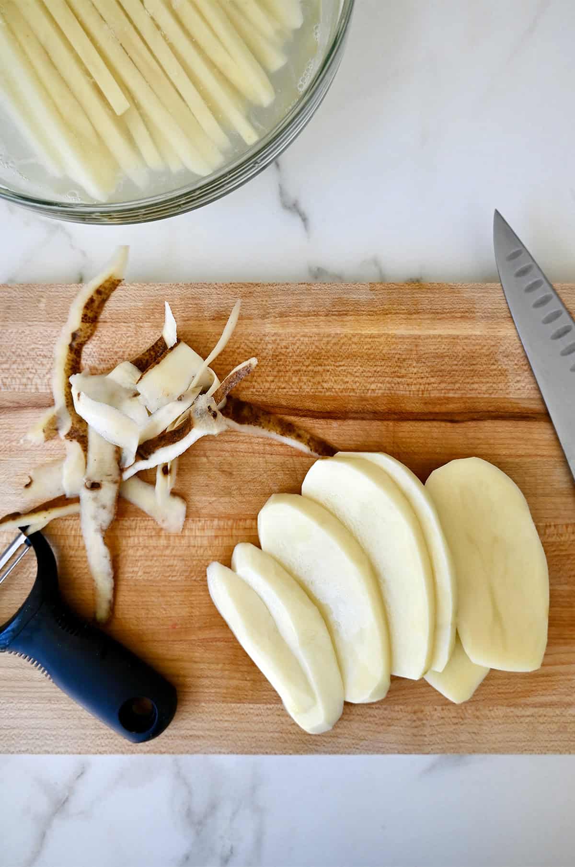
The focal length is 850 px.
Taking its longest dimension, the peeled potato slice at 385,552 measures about 107 mm.
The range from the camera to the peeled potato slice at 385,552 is 403 mm.
